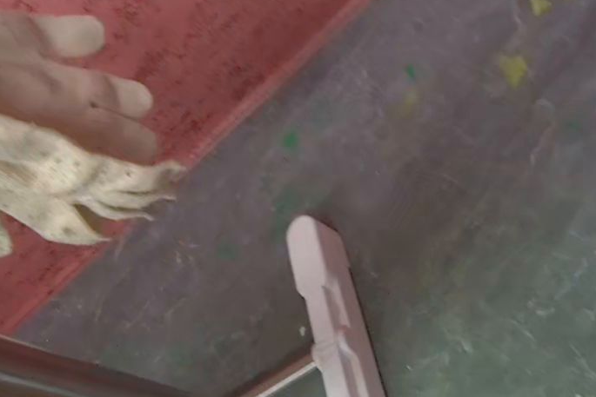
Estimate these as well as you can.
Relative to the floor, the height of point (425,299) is 0.000 meters.
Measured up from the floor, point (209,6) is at 0.121 meters.
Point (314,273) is 0.044 meters above the floor.
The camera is 0.418 meters above the floor.
